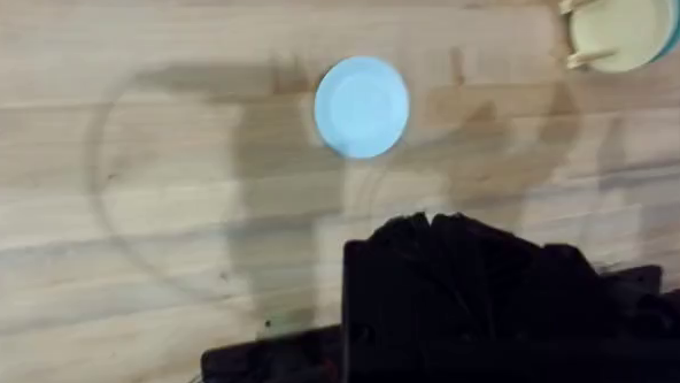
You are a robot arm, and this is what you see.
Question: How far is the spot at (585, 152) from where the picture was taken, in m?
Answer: 0.595 meters.

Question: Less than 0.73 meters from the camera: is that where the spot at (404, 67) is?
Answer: Yes.

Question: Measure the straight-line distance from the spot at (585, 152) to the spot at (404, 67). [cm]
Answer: 29.9 centimeters.

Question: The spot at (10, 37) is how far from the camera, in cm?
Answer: 39.3 centimeters.

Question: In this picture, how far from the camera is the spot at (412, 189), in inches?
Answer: 21.0 inches.

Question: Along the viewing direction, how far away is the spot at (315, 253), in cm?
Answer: 51.2 centimeters.

